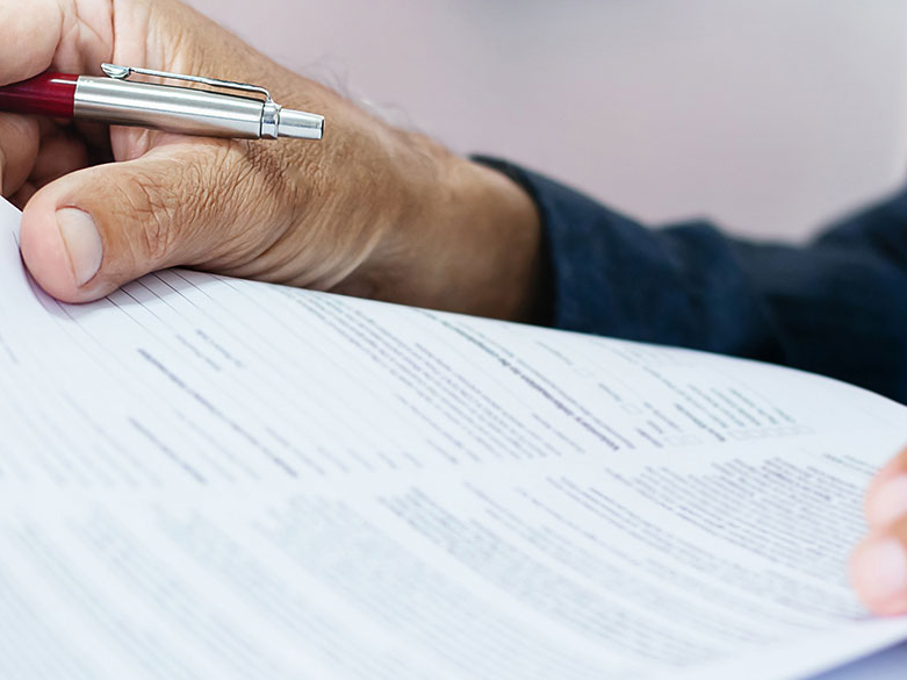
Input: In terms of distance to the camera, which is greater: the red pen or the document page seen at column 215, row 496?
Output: The red pen.
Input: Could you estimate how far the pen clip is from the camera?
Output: 642 mm.
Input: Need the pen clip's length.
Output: 46 mm.
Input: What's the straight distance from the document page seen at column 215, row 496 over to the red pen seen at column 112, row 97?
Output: 172 mm.
